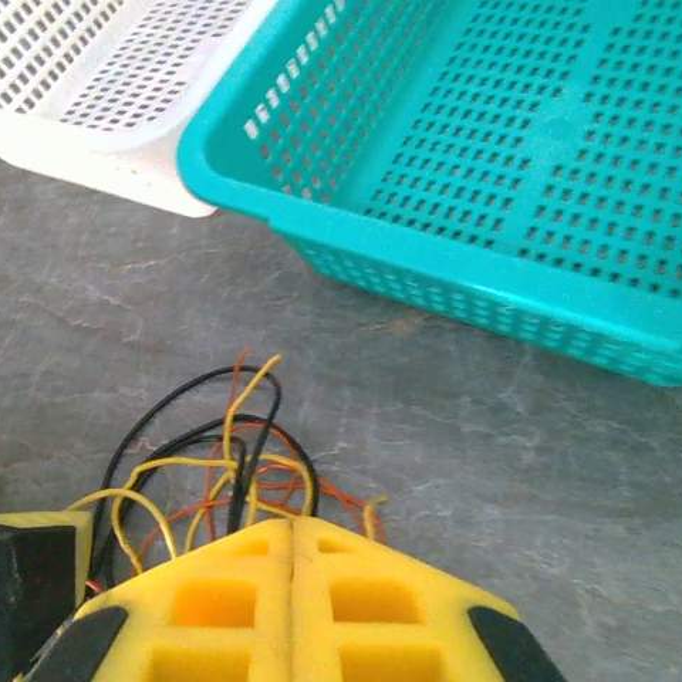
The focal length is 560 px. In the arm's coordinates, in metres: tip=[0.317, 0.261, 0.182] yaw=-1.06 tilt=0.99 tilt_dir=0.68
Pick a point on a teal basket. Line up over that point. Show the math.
Teal basket: pixel (519, 169)
Going straight down, the gripper lands at: (391, 606)
Error right in the image ~ 0.091 m
Error up in the image ~ 0.223 m
Image right, in the arm's axes = (cos(yaw), sin(yaw)) = (cos(-1.06), sin(-1.06)) = (0.489, -0.872)
Image up, in the arm's axes = (-sin(yaw), cos(yaw)) = (0.872, 0.489)
Move = error right * image right + error up * image up = 0.091 * (0.489, -0.872) + 0.223 * (0.872, 0.489) = (0.239, 0.030) m
Target = tip + move = (0.317, 0.261) + (0.239, 0.030) = (0.556, 0.291) m
Length of the move = sqrt(0.239**2 + 0.030**2) = 0.241 m
Lined up already (within 0.02 m)? 0.241 >= 0.02, so no
